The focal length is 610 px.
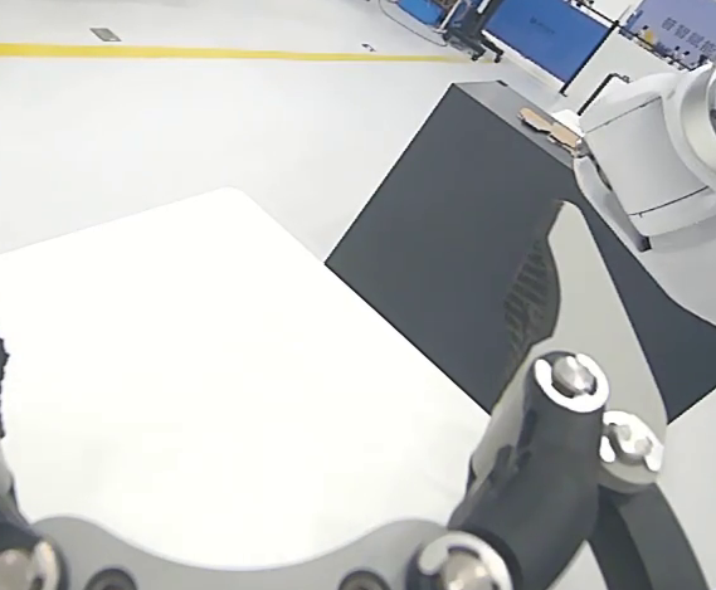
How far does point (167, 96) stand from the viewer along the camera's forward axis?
240.2 cm

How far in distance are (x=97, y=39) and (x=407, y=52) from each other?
330.3 cm

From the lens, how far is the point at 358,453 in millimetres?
707

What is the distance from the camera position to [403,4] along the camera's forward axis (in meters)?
6.070

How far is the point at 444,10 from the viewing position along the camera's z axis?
6117 millimetres

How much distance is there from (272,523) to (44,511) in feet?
0.674

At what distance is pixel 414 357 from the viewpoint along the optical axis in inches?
35.05

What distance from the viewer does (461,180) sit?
131.0 cm

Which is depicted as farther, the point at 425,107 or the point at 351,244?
the point at 425,107

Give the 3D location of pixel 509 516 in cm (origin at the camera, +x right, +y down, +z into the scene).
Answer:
(1.6, 2.4, 7.5)

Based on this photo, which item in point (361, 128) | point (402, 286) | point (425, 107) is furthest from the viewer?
point (425, 107)

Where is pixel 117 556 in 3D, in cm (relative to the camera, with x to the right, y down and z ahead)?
(-2.5, 2.8, 6.5)

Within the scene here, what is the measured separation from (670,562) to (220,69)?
310.8cm

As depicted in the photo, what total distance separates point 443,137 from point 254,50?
2.379 metres

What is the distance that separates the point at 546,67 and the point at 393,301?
5.528 meters

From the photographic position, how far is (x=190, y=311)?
27.72 inches

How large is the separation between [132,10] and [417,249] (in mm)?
2331

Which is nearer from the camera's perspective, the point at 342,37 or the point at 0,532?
the point at 0,532

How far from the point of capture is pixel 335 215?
2461 mm

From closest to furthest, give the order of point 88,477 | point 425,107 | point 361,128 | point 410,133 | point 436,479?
point 88,477 → point 436,479 → point 361,128 → point 410,133 → point 425,107

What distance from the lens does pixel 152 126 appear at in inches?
85.55

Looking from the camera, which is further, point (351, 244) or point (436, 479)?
point (351, 244)

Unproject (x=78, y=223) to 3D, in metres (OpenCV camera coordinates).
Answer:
(-0.791, -0.190, 1.614)
